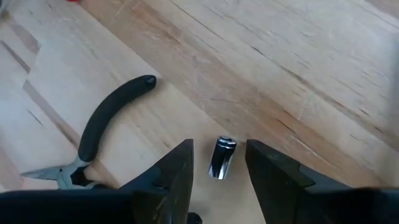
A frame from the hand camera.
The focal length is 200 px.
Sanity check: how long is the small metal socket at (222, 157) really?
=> Approx. 24 millimetres
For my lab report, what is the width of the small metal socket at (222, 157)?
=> Approx. 10 millimetres
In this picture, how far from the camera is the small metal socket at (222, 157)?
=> Approx. 109 millimetres
